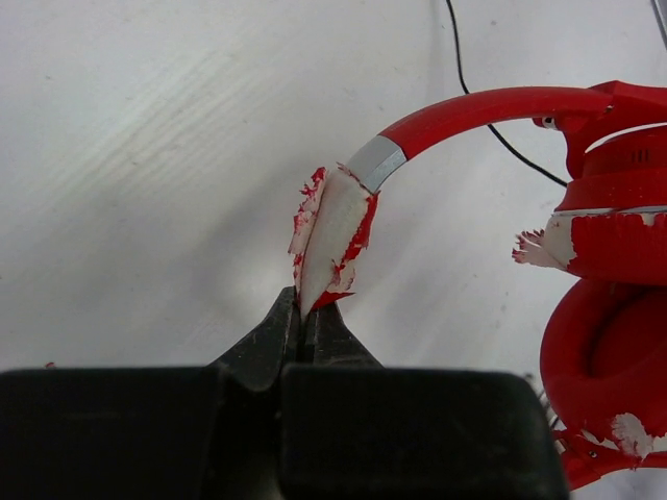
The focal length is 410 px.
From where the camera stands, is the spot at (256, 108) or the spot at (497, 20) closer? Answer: spot at (256, 108)
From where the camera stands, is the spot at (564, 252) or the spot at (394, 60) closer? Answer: spot at (564, 252)
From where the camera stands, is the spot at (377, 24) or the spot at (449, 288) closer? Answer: spot at (377, 24)
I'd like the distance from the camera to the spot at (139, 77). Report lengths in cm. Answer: 21.6
